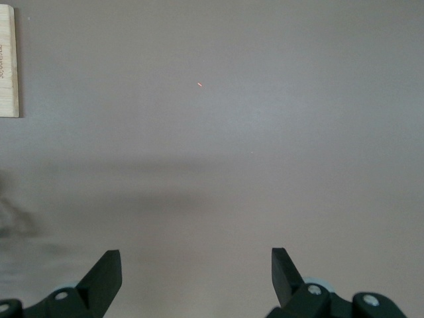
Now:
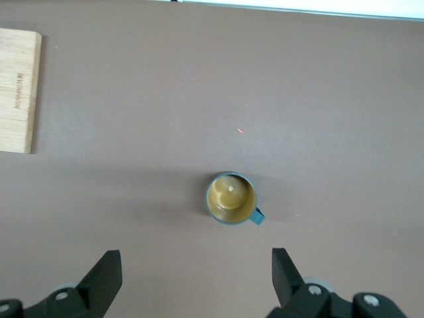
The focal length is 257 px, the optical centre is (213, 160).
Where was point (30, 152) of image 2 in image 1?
[19, 116]
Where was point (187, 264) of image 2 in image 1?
[165, 200]
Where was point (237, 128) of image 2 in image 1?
[197, 83]
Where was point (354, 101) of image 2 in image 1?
[294, 52]
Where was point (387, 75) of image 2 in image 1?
[321, 29]
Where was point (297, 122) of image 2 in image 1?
[248, 74]
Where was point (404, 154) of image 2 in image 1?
[337, 95]
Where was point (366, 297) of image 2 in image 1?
on the gripper
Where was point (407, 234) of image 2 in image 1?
[341, 162]
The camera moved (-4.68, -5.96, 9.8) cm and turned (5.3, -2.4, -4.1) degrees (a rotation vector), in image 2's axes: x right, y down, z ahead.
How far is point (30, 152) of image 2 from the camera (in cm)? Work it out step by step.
Same point in image 1: (19, 116)
Lens distortion: small
With the camera's turn undone = (19, 116) rotated by (-5.3, 2.4, 4.1) degrees = (40, 128)
Parallax in y = 128 - 152 = -24 px
Pixels from centre = 128 - 160 = -32 px
Depth = (focal length · move down - pixels from centre · move ahead) / parallax = (257 · (-5.96) - (-32) · 9.8) / (-24) = (-1531.72 - (-313.6)) / (-24) = -1218.12 / (-24) = 50.8 cm
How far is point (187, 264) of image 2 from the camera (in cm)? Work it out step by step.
Same point in image 1: (165, 200)
Lens distortion: small
With the camera's turn undone = (165, 200) rotated by (-5.3, 2.4, 4.1) degrees = (172, 221)
Parallax in y = 221 - 264 = -43 px
Pixels from centre = 221 - 160 = 61 px
Depth = (focal length · move down - pixels from centre · move ahead) / parallax = (257 · (-5.96) - 61 · 9.8) / (-43) = (-1531.72 - 597.8) / (-43) = -2129.52 / (-43) = 49.5 cm
